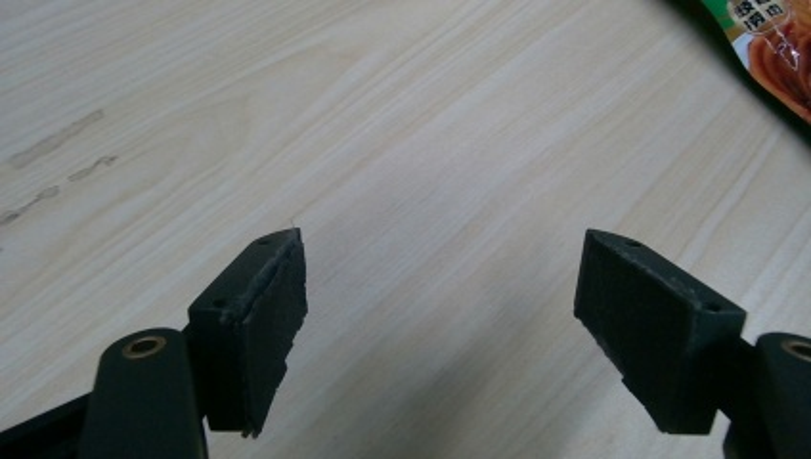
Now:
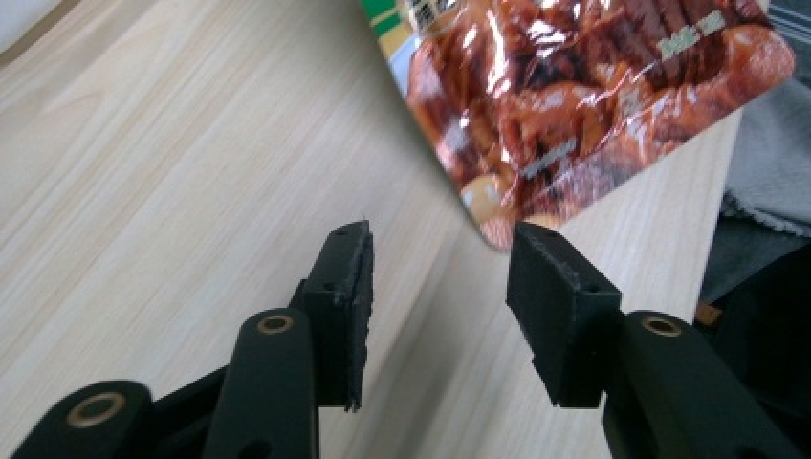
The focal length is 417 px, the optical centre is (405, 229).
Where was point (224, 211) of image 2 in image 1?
[574, 79]
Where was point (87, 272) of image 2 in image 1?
[467, 89]
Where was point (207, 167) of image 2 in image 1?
[560, 48]
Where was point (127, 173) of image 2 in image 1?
[498, 36]
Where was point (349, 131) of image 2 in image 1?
[678, 52]
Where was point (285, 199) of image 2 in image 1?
[624, 84]
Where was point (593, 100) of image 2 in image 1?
out of view
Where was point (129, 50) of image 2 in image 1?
out of view
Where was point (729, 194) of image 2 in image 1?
out of view
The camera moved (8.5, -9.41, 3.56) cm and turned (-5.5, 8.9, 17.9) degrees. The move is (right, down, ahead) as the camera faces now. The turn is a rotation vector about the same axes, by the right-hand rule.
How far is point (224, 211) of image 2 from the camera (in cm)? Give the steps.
Same point in image 1: (574, 79)
Lens distortion: small
Corrected for the turn = (574, 79) rotated by (5.5, -8.9, -17.9) degrees = (450, 4)
Parallax in x = 450 − 224 = 226 px
Pixels from centre = 450 − 405 = 45 px
Depth = (focal length × move right − pixels from centre × move ahead) ÷ parallax = (417 × 8.5 − 45 × 3.56) ÷ 226 = (3544.5 − 160.2) ÷ 226 = 3384.3 ÷ 226 = 15.0 cm
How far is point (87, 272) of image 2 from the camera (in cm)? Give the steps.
Same point in image 1: (467, 89)
Lens distortion: small
Corrected for the turn = (467, 89) rotated by (5.5, -8.9, -17.9) degrees = (350, 41)
Parallax in x = 350 − 87 = 263 px
Pixels from centre = 350 − 405 = -55 px
Depth = (focal length × move right − pixels from centre × move ahead) ÷ parallax = (417 × 8.5 − (-55) × 3.56) ÷ 263 = (3544.5 − (-195.8)) ÷ 263 = 3740.3 ÷ 263 = 14.2 cm
